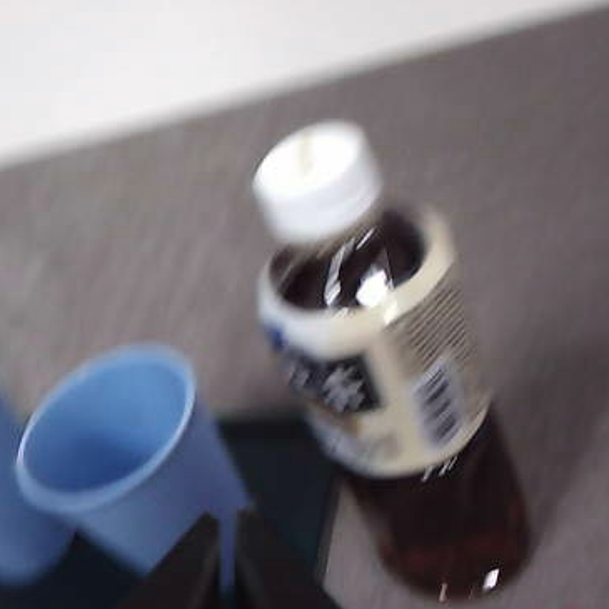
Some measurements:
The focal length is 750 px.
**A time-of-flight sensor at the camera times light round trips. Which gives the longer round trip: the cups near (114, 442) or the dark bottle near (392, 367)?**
The cups

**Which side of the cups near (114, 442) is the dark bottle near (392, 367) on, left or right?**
Right

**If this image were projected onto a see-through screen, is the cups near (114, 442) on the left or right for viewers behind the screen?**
Right

